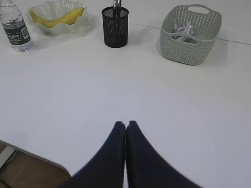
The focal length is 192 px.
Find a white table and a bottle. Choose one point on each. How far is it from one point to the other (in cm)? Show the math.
White table: pixel (118, 90), depth: about 48.5 cm
Bottle: pixel (15, 27), depth: about 56.2 cm
Gap across the image: about 34.9 cm
Depth gap = 56.2 - 48.5 = 7.7 cm
Total distance = sqrt(gap across the image^2 + depth gap^2) = sqrt(34.9^2 + 7.7^2) = 35.7 cm
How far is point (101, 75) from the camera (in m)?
0.525
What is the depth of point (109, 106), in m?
0.448
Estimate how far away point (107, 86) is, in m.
0.497
